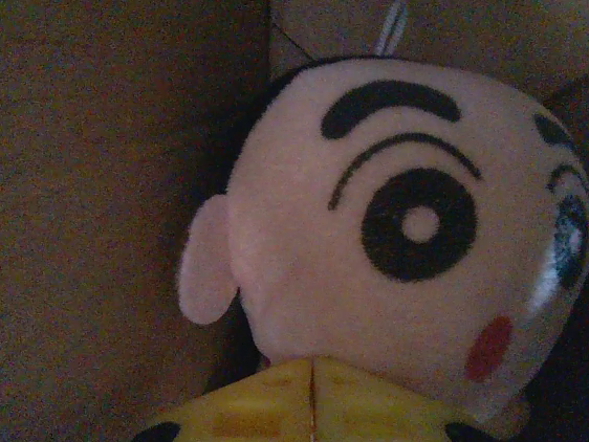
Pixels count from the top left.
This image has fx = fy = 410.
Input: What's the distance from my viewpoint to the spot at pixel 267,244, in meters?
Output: approximately 0.086 meters
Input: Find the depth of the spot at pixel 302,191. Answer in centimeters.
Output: approximately 8.1 centimeters
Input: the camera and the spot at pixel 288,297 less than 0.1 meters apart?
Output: yes
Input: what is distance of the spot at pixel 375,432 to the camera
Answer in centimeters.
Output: approximately 6.2 centimeters
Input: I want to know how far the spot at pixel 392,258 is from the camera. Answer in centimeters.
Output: approximately 7.7 centimeters
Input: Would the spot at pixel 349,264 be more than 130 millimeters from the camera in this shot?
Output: no
